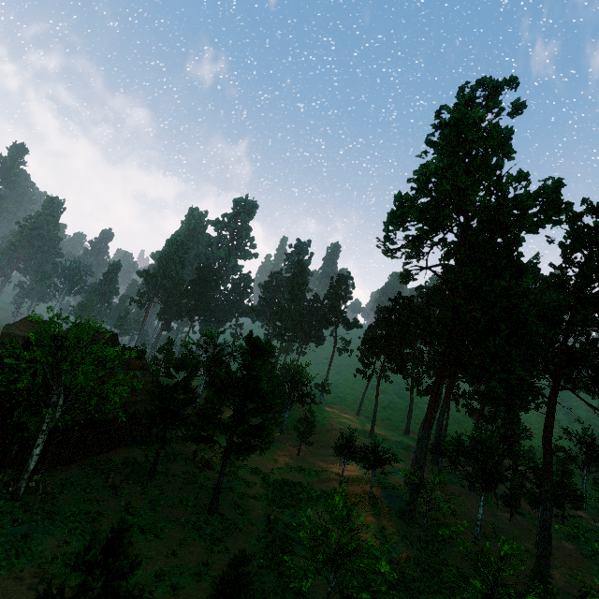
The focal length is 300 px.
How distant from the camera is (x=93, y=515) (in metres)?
16.5

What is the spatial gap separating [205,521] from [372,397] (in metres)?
63.8

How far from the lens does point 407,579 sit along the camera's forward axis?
18078 mm

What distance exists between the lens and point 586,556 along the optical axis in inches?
1086

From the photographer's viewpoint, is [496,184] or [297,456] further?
[297,456]

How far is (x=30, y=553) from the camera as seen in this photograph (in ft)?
43.1

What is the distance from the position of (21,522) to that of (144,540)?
5.86 m

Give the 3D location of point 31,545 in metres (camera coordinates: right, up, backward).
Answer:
(-12.17, -11.15, -13.59)

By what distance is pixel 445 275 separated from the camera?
4194 cm

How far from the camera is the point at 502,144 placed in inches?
1512

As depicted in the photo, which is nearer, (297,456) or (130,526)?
(130,526)

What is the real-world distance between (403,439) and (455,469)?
89.3ft

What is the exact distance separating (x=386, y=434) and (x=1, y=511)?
1894 inches

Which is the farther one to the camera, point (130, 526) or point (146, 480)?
point (146, 480)

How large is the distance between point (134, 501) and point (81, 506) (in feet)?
9.06

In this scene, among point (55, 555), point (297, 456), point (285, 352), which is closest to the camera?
point (55, 555)

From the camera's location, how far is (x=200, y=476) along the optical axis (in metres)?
25.2

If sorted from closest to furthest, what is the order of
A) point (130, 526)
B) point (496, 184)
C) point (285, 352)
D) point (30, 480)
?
point (130, 526) → point (30, 480) → point (496, 184) → point (285, 352)

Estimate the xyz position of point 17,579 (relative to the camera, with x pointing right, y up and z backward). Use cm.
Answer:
(-1113, -1106, -1181)

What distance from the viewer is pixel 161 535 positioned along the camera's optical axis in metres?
16.1

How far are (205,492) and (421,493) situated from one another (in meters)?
23.7

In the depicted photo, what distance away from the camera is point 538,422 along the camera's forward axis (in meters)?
78.6

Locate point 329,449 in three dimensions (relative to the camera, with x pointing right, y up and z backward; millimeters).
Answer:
(4488, -22163, -44188)
